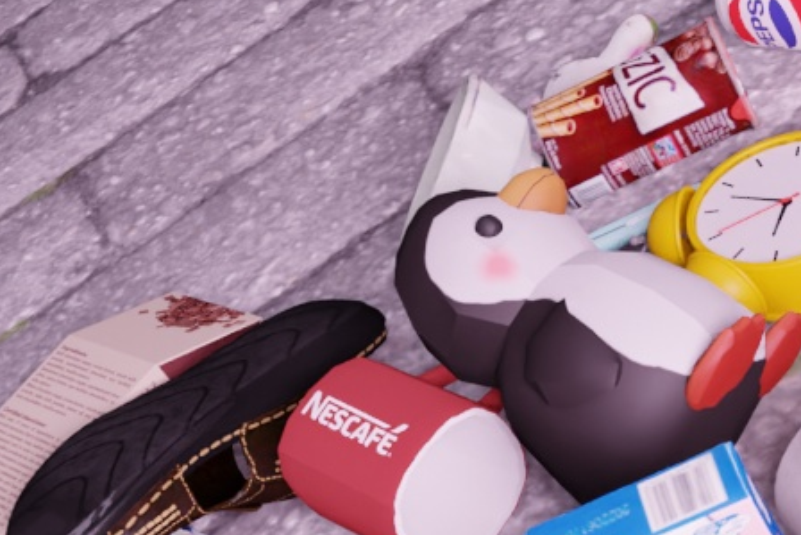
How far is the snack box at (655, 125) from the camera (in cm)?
97.4
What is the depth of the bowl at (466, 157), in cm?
98.7
